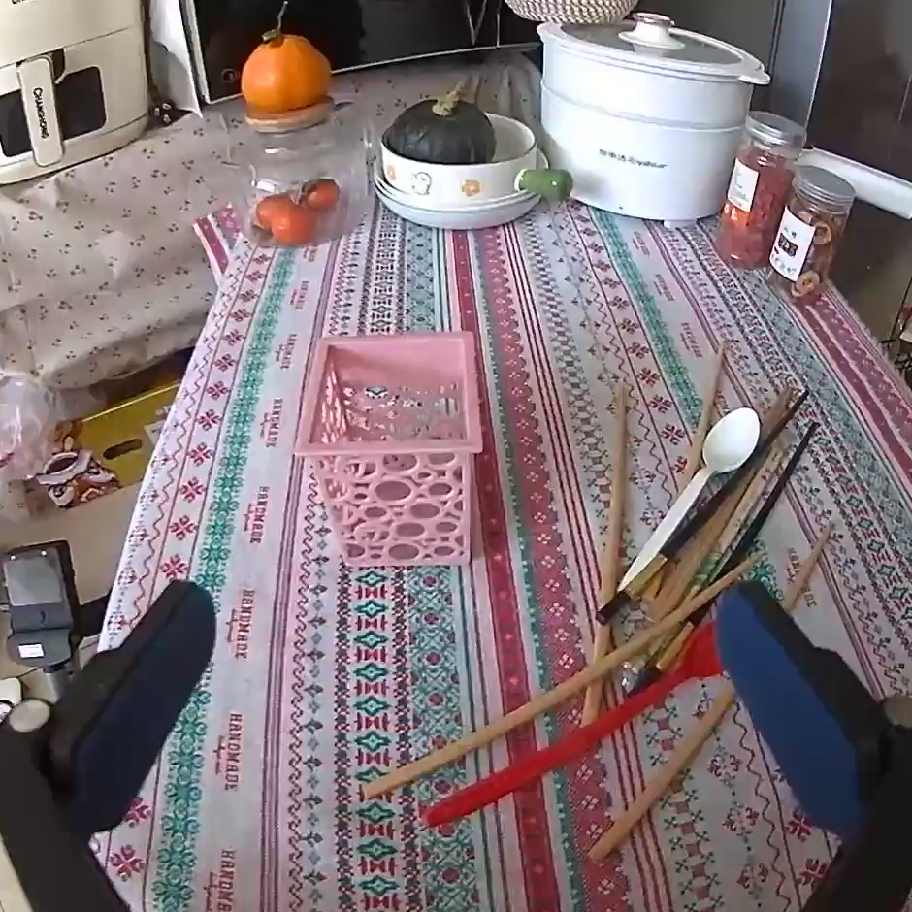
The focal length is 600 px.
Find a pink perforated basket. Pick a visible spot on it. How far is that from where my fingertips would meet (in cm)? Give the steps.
Where the fingertips would meet: at (461, 574), depth ~ 13.1 cm
Pink perforated basket: at (400, 488), depth ~ 26.6 cm
Ahead = object depth - fingertip depth = 26.6 - 13.1 = 13.5 cm
Right of the fingertips ~ -2.8 cm
Down from the fingertips ~ -0.3 cm
Total distance = sqrt(ahead**2 + right**2 + down**2) = sqrt(13.5**2 + (-2.8)**2 + (-0.3)**2) = 13.8 cm
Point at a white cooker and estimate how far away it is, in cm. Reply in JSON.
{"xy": [642, 99], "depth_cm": 46.5}
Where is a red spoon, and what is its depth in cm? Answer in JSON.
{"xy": [701, 664], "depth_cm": 26.4}
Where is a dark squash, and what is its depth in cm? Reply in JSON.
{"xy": [448, 129], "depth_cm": 49.9}
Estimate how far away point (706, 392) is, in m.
0.40
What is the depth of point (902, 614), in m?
0.27
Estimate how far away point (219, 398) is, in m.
0.40
